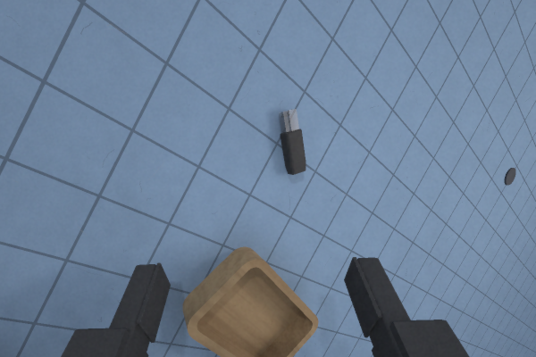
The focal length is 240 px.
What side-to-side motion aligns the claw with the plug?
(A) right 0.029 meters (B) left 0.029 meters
A
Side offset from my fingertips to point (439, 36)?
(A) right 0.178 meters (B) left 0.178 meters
A
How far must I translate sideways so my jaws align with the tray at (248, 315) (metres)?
Left 0.005 meters.
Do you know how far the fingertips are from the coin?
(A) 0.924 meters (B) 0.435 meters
B
